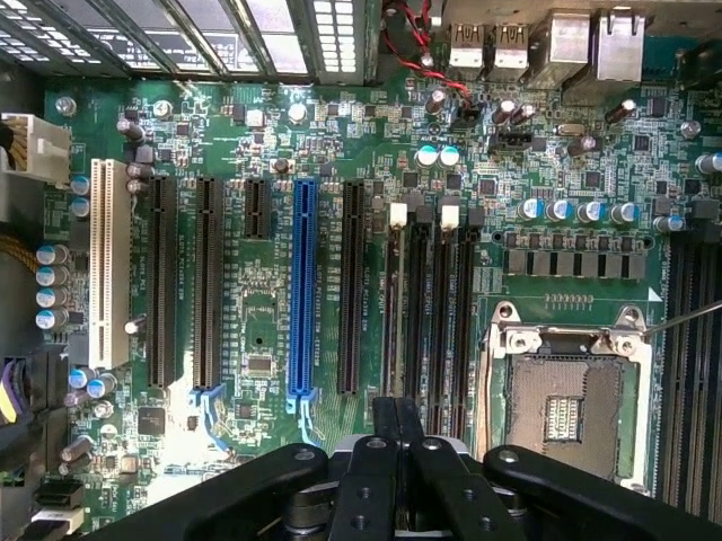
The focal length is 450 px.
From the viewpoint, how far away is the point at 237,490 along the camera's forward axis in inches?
3.34

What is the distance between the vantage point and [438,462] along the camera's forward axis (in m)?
0.10

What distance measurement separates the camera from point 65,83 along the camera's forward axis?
0.19 meters

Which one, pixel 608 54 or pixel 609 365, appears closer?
pixel 608 54

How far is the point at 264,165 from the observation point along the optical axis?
19.3 centimetres

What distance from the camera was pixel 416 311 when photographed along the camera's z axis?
0.631ft

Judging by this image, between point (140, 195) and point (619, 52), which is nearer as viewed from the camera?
point (619, 52)

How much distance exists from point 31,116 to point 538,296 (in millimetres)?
218

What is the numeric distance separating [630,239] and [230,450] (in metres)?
0.20

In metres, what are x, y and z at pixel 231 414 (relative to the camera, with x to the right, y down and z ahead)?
(-0.057, 0.062, 0.197)

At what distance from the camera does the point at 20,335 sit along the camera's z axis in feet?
0.61

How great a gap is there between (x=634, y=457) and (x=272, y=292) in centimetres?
17.8

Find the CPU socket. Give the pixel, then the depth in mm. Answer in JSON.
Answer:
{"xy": [564, 395], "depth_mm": 195}

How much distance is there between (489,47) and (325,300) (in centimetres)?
12.5

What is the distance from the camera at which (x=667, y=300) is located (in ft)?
0.64

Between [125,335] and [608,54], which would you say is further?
[125,335]

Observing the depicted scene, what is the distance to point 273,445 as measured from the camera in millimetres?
197

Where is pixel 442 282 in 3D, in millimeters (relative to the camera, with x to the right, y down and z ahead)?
(36, 3, 192)
